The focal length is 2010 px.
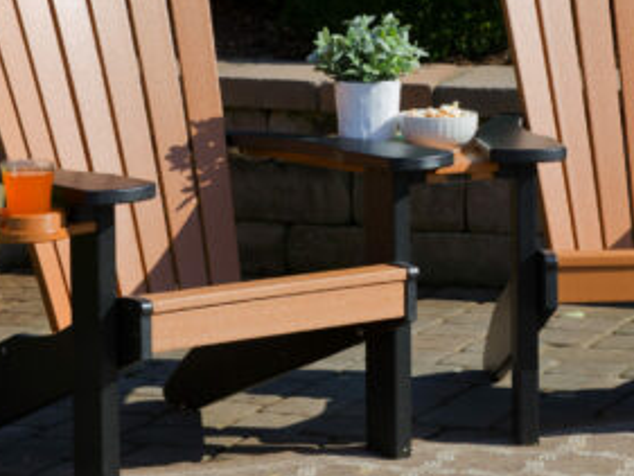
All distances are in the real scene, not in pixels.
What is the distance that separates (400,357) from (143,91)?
0.84 meters

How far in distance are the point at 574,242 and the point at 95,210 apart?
1.26 m

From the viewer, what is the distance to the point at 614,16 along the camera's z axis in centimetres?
457

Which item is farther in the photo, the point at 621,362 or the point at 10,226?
the point at 621,362

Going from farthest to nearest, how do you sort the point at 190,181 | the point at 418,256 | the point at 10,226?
the point at 418,256
the point at 190,181
the point at 10,226

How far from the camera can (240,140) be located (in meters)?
4.35

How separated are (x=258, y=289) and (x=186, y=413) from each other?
769 mm

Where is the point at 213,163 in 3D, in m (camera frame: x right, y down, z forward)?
(-0.23, -0.16, 4.46)

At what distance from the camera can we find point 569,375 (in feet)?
15.8

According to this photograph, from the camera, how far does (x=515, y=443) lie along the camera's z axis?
166 inches

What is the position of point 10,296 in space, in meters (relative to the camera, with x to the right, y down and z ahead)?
(-0.88, 0.17, 5.84)

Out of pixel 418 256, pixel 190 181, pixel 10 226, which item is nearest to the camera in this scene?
pixel 10 226

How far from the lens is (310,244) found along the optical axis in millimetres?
5996

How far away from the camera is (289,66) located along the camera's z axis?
20.1 feet

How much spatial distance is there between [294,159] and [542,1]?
0.69 metres

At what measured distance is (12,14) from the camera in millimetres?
4195

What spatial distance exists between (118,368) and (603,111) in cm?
138

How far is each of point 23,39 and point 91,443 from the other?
0.91 m

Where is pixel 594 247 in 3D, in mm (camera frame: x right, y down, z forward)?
(630, 21, 4532)

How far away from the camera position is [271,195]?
6.02 metres

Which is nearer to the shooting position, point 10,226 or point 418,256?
point 10,226

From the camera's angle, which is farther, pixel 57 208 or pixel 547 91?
pixel 547 91

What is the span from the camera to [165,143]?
4.42m
